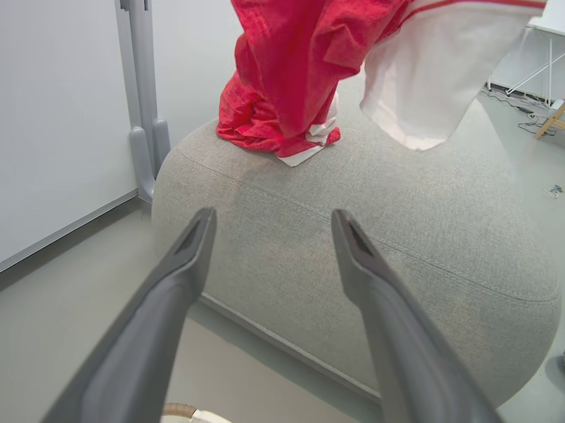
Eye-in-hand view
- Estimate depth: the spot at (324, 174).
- 14.5 in
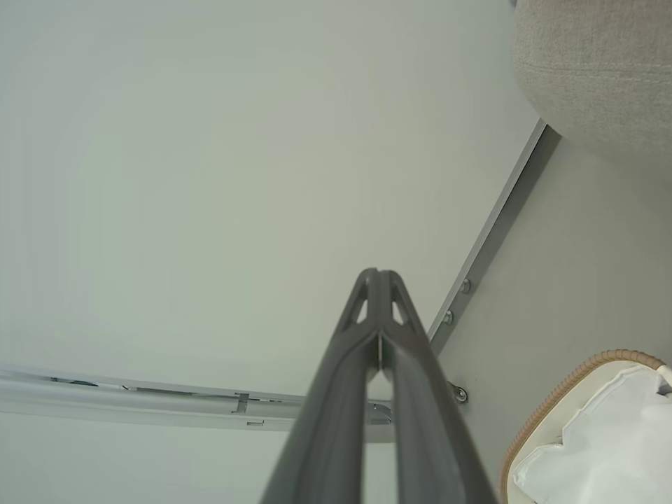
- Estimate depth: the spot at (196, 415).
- 30.2 in
